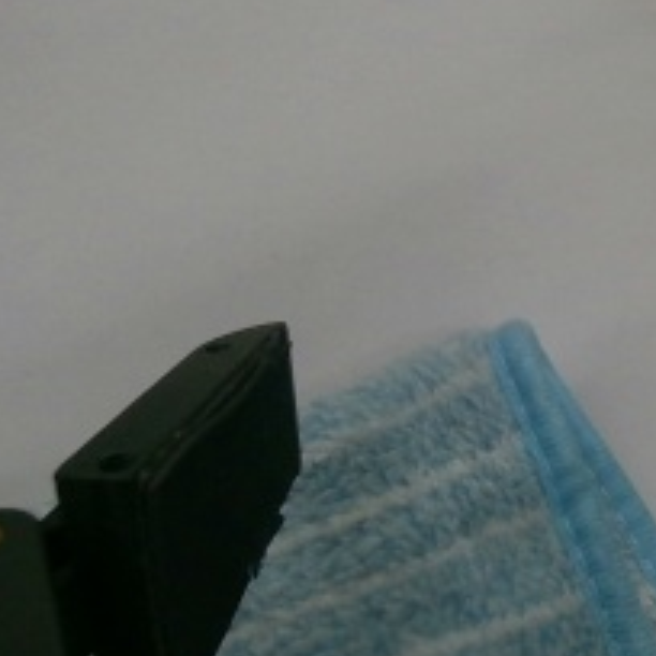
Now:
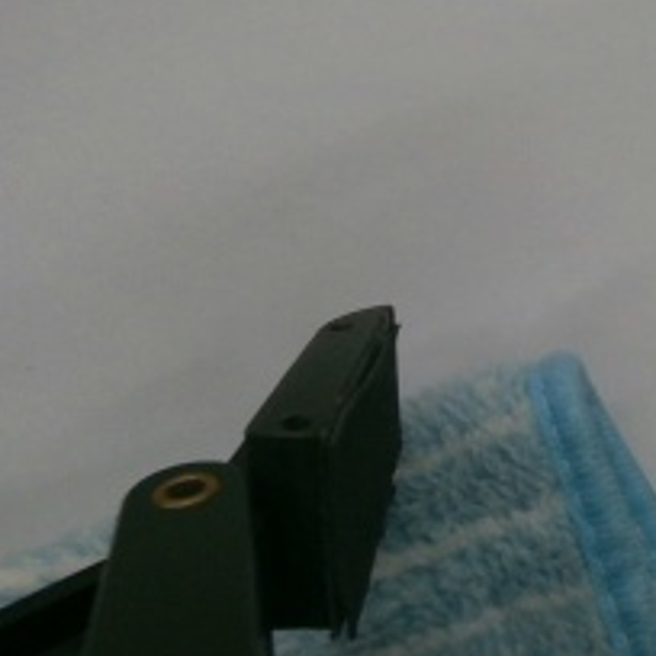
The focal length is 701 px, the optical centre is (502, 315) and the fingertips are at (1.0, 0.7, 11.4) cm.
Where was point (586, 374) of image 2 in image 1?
[538, 341]
